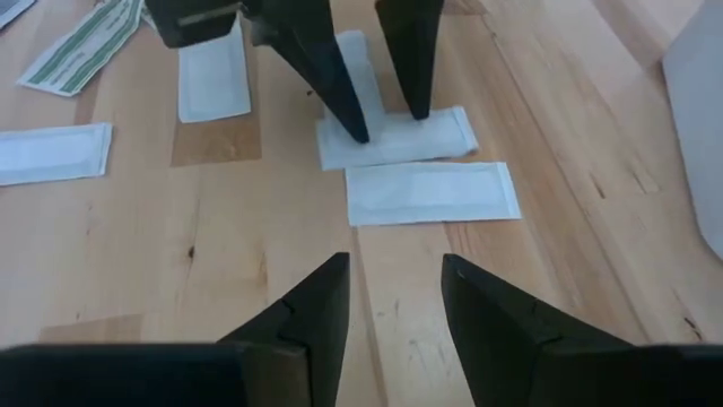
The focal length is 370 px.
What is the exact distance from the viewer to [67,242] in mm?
166

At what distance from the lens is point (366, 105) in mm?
219

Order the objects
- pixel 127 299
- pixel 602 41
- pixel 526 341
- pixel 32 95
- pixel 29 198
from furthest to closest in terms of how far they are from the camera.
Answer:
pixel 602 41, pixel 32 95, pixel 29 198, pixel 127 299, pixel 526 341

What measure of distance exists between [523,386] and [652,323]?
0.481 ft

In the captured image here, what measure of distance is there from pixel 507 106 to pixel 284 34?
0.140 meters

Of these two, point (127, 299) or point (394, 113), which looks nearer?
point (127, 299)

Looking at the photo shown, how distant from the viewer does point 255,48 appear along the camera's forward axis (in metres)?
0.238

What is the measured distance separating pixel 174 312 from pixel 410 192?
12.2cm

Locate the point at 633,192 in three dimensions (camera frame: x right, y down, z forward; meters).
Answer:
(0.148, -0.006, 0.201)

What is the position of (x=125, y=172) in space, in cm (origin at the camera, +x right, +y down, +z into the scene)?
(-12.2, -1.6, 18.6)

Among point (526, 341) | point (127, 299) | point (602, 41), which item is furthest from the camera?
point (602, 41)

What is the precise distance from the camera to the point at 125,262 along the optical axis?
163mm

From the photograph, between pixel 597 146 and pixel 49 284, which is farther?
pixel 597 146

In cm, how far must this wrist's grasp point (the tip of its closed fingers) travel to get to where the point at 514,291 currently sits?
3.6

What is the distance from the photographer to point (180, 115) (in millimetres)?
206

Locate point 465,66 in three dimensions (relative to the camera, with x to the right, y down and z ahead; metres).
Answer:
(0.067, -0.091, 0.243)

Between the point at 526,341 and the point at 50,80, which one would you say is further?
the point at 50,80

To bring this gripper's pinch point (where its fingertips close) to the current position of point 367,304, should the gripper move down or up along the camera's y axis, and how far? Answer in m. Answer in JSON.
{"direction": "down", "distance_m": 0.026}

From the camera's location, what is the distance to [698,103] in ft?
0.693

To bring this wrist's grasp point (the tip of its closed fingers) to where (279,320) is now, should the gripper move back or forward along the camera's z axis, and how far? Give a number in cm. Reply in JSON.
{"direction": "back", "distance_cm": 4.3}

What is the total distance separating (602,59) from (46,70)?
1.175 feet

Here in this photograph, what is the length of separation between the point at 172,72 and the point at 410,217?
16.8 centimetres

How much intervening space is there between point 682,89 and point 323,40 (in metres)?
0.224

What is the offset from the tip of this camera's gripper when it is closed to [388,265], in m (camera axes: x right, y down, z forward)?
(0.000, 0.010, 0.062)

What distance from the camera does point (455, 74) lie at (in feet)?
0.783

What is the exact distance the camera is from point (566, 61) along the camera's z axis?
0.253 metres

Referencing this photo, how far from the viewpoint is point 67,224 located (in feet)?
0.557
